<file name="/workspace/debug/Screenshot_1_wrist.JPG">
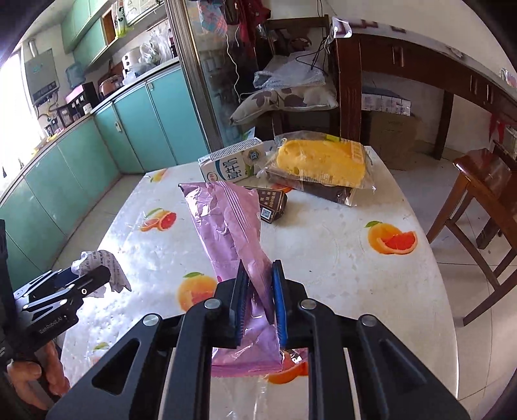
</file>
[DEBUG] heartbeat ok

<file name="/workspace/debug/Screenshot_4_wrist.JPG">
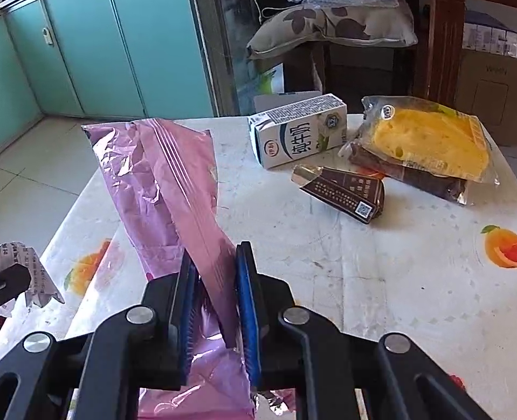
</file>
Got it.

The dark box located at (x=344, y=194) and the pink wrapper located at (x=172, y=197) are 219 mm apart.
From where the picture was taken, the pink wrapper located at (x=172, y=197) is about 108 mm away.
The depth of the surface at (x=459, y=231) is 281 mm.
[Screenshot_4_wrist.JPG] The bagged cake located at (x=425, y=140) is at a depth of 284 mm.
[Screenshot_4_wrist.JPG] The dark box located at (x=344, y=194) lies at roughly 298 mm from the camera.
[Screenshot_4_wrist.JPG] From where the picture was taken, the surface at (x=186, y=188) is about 113 mm away.
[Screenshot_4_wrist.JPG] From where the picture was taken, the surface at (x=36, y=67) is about 1339 mm away.
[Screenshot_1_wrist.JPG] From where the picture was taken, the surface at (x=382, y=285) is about 172 mm away.
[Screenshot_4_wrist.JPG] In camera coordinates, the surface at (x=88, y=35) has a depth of 1102 mm.
